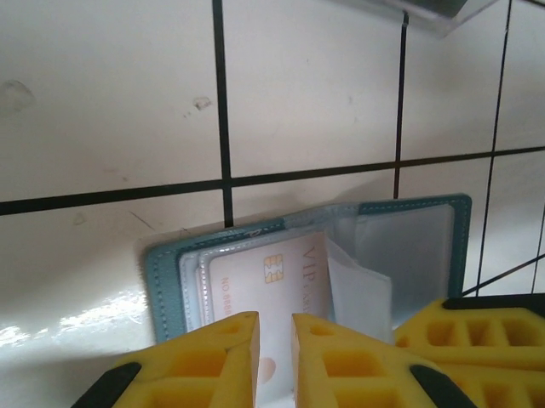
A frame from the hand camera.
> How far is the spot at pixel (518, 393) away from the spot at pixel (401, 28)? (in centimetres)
15.8
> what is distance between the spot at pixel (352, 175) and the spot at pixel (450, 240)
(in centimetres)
9.8
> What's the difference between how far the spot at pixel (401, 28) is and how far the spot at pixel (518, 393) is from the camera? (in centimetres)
7.2
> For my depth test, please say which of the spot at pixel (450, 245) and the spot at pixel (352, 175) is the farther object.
spot at pixel (450, 245)
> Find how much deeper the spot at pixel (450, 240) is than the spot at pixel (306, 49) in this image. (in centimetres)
7.6
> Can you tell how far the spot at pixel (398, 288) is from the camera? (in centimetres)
19.4
